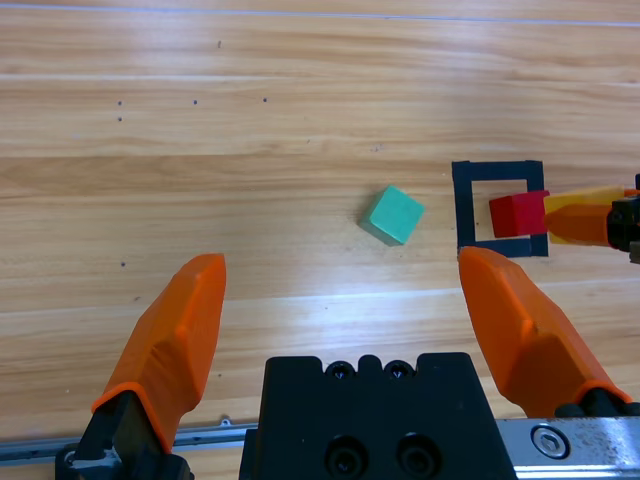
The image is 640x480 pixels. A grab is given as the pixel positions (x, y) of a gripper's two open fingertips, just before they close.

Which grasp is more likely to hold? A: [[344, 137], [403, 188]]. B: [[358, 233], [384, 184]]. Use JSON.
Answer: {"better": "B", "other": "finger_hits_object"}

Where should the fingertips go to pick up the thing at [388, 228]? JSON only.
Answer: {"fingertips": [[359, 201], [413, 235]]}

